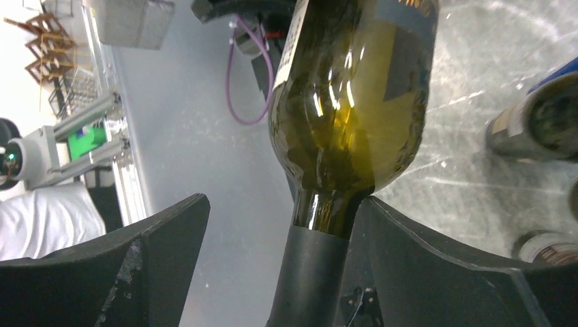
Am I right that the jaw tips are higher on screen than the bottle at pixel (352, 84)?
No.

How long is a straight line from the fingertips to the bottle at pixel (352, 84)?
2.5 inches.

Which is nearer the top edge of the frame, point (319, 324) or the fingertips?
The fingertips.

